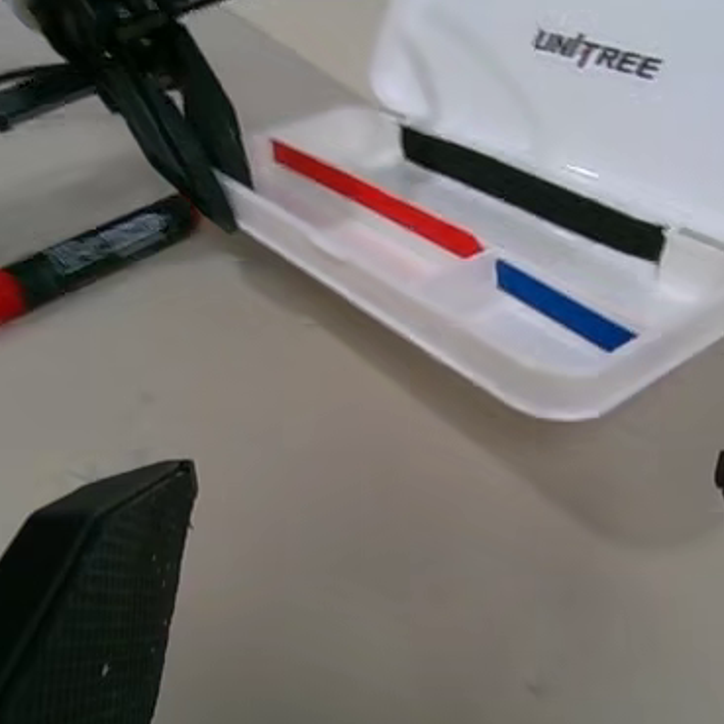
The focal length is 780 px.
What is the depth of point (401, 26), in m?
0.335
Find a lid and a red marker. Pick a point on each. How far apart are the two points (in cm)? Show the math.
Lid: at (687, 85), depth ≈ 25.6 cm
Red marker: at (63, 269), depth ≈ 29.6 cm
Difference across the image ≈ 23.1 cm
Depth difference = 29.6 - 25.6 = 4.0 cm
Distance = sqrt(difference across the image^2 + depth difference^2) = sqrt(23.1^2 + 4.0^2) = 23.4 cm
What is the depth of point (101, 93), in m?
0.287
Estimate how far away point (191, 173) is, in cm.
28.0
